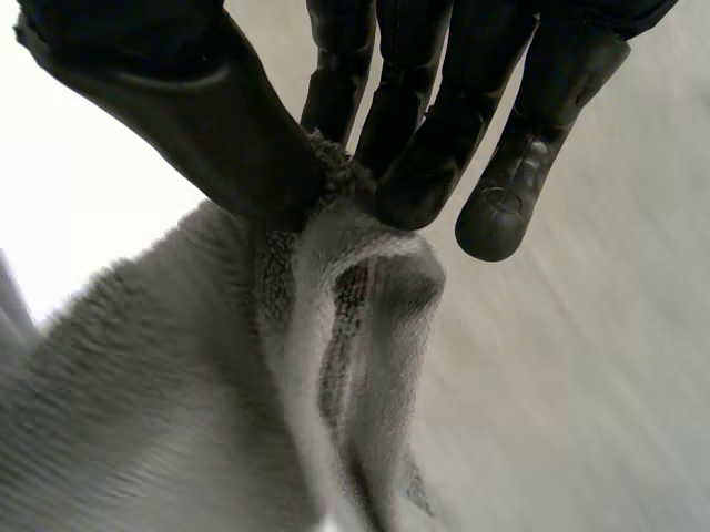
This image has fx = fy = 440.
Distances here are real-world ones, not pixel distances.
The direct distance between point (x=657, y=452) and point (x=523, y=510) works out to 0.201 meters.
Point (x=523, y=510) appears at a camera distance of 0.639 meters.
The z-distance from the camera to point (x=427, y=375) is 0.643 meters.
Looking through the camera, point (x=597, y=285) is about 0.564 meters away.
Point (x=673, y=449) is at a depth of 0.572 meters.
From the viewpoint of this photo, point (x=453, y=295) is 0.615 meters away.
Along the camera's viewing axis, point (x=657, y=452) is 0.578 meters out.
